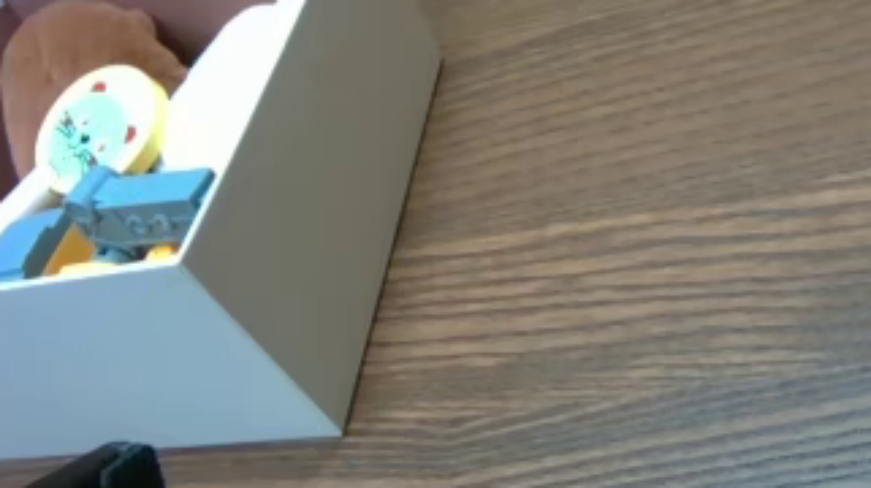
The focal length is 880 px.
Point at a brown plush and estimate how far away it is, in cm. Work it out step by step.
Position in the image: (80, 36)
Endpoints: (3, 107), (153, 25)
Apparent span = sqrt((153 - 3)^2 + (107 - 25)^2) = 171 px
Real span: about 6.6 cm
Depth = focal length * real span / apparent span = 880 * 6.6 / 171 = 34.0 cm
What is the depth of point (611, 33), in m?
0.39
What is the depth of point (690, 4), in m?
0.39
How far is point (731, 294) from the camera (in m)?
0.28
